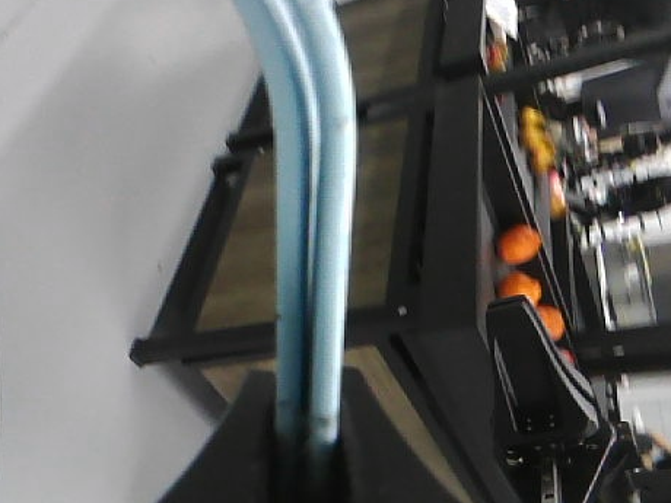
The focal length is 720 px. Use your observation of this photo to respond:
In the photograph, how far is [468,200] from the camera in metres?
1.389

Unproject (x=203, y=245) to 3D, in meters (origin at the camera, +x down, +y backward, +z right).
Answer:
(-0.014, -1.728, -0.320)

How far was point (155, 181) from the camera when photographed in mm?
1703

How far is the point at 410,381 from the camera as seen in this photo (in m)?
1.352

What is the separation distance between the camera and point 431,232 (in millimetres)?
1364

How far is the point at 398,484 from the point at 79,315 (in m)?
1.425

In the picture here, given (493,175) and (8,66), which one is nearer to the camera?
(8,66)

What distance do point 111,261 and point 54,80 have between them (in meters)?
0.390

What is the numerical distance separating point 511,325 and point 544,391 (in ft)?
0.157

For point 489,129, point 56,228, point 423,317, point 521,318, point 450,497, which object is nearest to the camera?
point 450,497

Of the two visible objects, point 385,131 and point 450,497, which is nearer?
point 450,497

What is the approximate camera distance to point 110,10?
1.657 meters

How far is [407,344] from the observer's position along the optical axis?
1.269 metres

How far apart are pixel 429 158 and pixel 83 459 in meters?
0.948

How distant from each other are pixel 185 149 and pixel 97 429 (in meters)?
0.761

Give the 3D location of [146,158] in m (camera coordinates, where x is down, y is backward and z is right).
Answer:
(-0.221, -1.686, -0.448)

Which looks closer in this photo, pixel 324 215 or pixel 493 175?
pixel 324 215

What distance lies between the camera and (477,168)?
1.450 metres

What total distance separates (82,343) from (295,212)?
4.607ft

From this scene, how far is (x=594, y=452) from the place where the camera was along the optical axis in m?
0.423

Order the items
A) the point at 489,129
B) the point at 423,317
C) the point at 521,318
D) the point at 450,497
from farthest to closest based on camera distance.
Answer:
the point at 489,129
the point at 423,317
the point at 521,318
the point at 450,497

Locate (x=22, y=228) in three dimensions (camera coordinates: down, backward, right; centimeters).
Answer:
(-4.3, -131.2, -57.8)

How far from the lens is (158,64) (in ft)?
5.885
